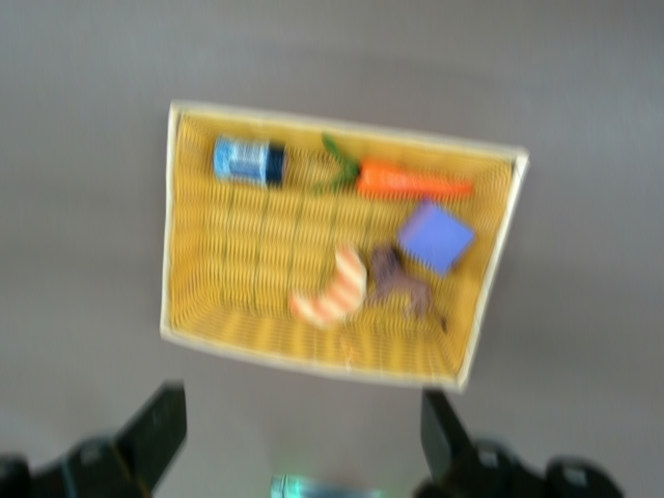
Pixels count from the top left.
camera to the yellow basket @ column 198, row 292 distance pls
~54.1 cm
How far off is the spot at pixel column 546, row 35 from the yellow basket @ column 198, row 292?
~52.8 cm
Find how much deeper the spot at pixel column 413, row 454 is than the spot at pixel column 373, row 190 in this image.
~13.2 cm
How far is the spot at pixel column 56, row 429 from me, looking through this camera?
~62.2 cm
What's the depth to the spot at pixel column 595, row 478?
~9.2 cm
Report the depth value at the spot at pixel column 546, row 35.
~45.3 cm
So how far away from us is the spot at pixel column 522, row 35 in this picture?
~45.4 cm
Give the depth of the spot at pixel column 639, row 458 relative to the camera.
~58.4 cm
